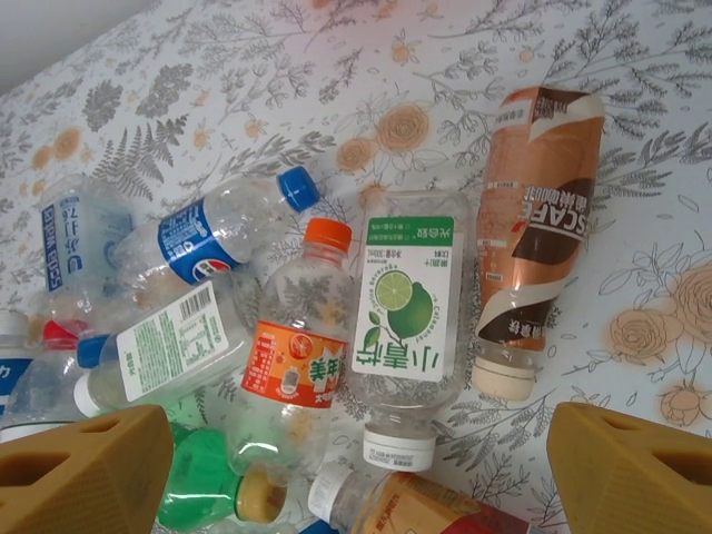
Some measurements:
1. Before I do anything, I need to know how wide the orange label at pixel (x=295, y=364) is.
Approx. 5.3 centimetres.
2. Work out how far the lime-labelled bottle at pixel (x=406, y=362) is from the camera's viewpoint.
Approx. 23.9 centimetres.
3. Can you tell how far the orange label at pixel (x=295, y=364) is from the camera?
Approx. 25.0 centimetres.
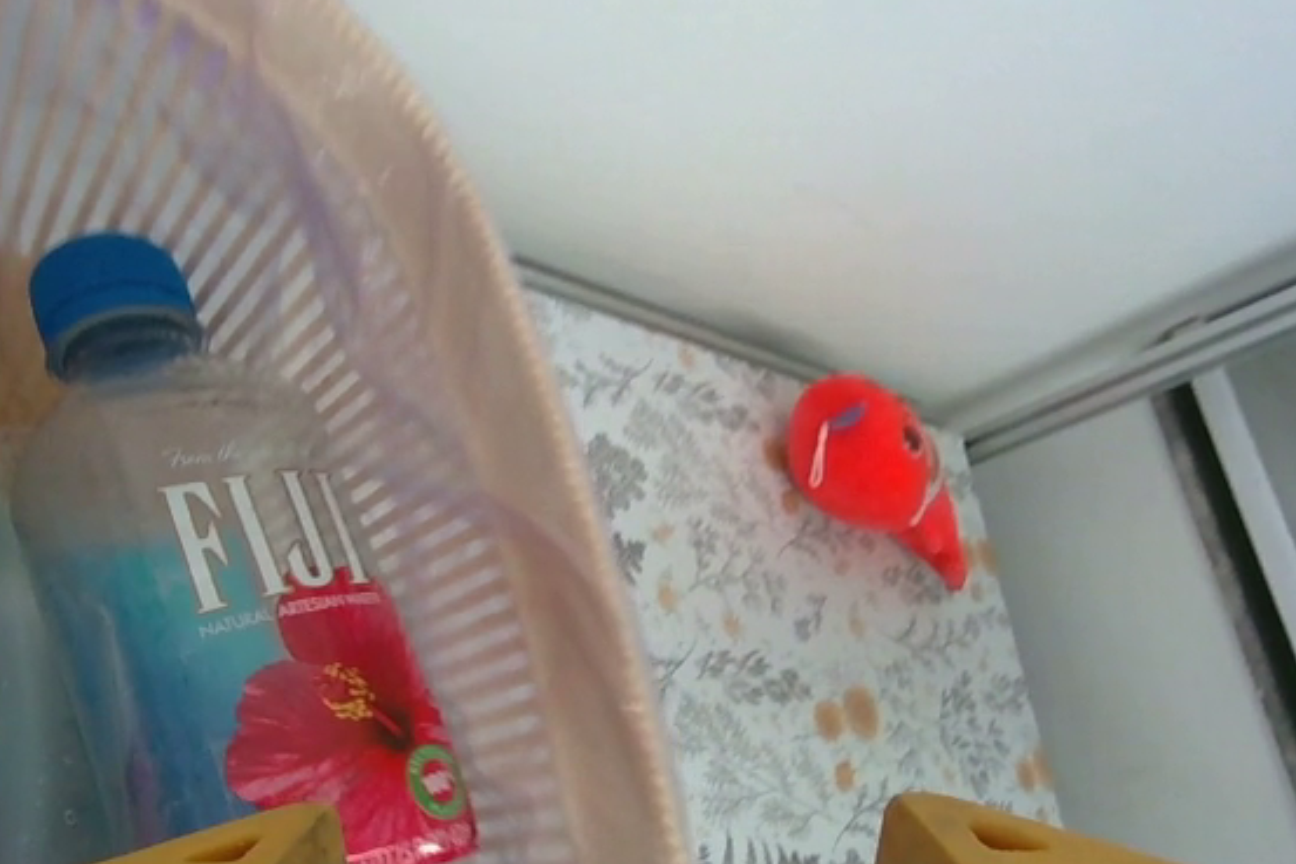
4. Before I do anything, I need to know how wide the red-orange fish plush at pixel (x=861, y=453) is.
Approx. 8.2 centimetres.
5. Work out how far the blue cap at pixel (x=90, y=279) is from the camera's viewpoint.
Approx. 17.9 centimetres.
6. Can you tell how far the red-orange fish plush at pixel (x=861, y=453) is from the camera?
Approx. 64.4 centimetres.
